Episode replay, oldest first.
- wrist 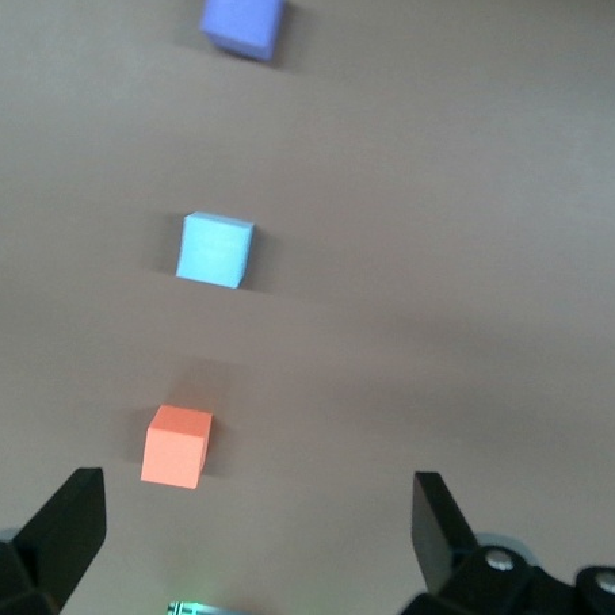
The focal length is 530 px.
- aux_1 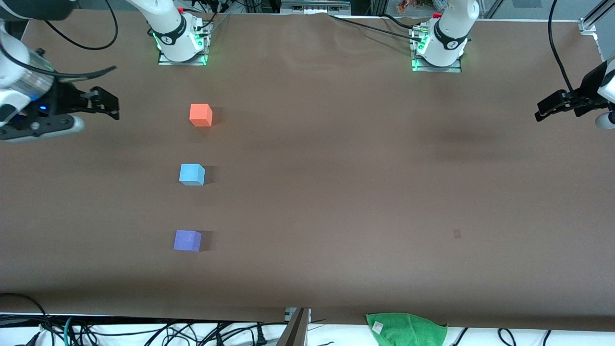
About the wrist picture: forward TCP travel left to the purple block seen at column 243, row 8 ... 0.33 m
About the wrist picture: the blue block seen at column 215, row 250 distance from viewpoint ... 0.51 m
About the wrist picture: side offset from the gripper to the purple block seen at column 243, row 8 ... left: 0.03 m
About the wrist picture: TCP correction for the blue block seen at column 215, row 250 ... left: 0.07 m, up: 0.06 m
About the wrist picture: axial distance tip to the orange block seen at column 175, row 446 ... 0.38 m
